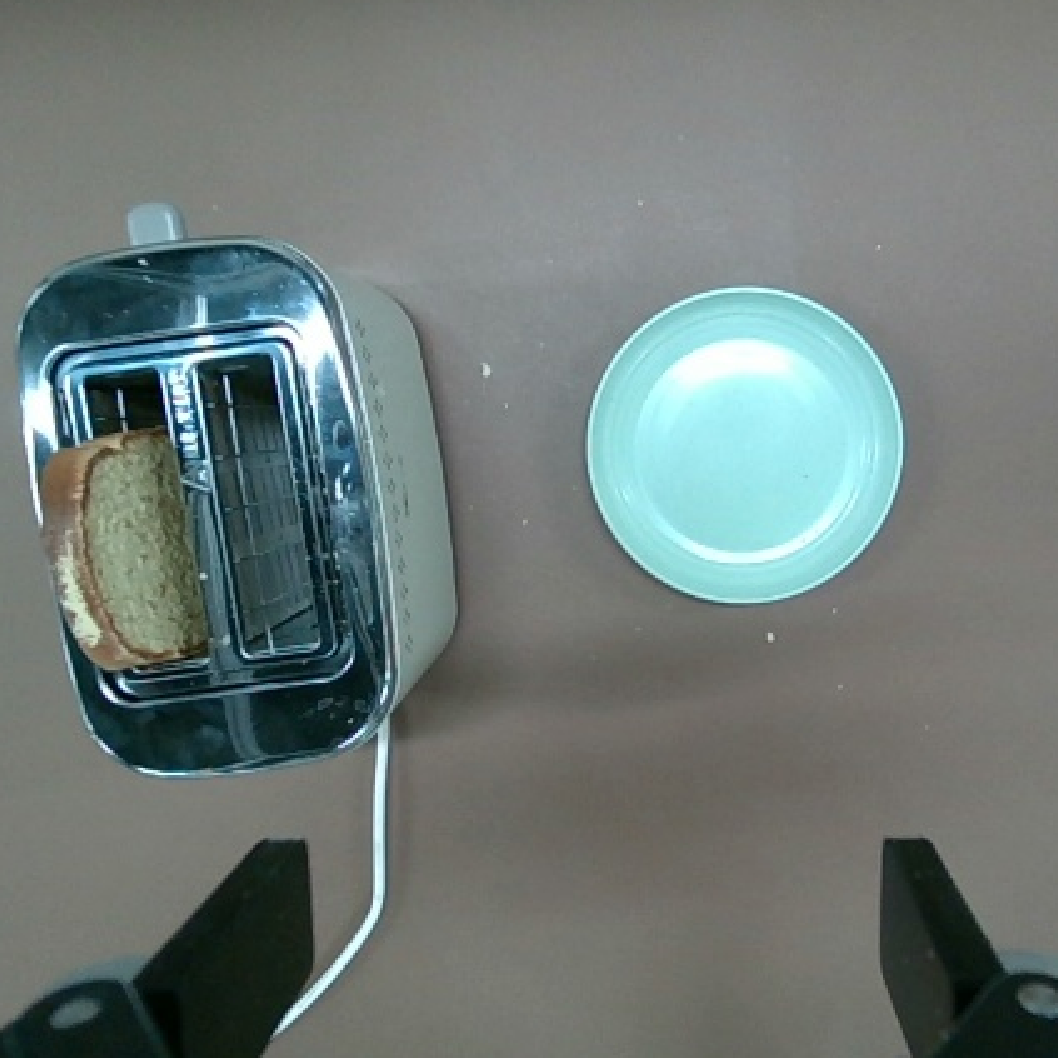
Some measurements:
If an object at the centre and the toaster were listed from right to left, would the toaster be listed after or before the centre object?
After.
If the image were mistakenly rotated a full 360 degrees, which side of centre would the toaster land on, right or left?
Left.
